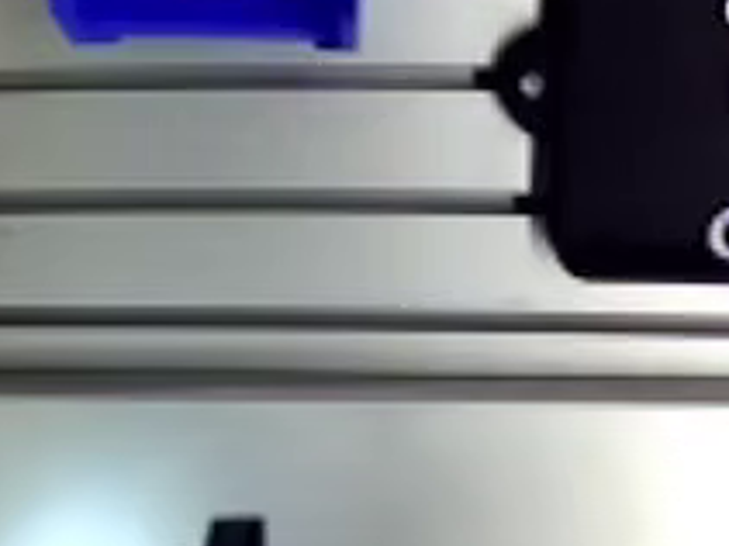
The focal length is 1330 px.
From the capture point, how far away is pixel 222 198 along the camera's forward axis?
0.53 m

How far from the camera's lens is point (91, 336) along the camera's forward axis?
54.3 centimetres

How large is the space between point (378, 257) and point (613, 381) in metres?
0.11

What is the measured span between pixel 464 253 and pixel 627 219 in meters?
0.07

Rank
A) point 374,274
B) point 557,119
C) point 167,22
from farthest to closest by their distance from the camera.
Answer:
1. point 374,274
2. point 557,119
3. point 167,22

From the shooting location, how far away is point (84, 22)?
0.45 meters

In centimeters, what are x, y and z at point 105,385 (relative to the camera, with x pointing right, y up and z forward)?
(-10.7, -4.6, 54.0)

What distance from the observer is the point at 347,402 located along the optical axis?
540 millimetres

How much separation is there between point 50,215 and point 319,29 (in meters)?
0.15

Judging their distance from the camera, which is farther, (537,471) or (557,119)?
(537,471)

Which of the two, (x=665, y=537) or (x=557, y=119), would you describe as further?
(x=665, y=537)

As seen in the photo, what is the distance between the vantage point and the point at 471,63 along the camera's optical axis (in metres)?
0.51

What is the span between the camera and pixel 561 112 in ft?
1.63

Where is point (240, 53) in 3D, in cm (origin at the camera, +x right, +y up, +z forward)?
(-4.7, 8.4, 50.4)

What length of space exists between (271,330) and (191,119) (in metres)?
0.09

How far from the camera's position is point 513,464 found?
0.55 meters

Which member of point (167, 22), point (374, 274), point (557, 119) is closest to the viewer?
point (167, 22)

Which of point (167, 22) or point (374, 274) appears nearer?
point (167, 22)

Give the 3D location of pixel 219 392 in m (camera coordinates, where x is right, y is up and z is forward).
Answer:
(-0.059, -0.049, 0.539)

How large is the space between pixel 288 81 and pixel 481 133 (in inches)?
3.04

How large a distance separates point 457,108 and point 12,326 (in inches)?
8.05

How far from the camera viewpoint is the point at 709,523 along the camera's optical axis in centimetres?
55.8

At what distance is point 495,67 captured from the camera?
0.50m
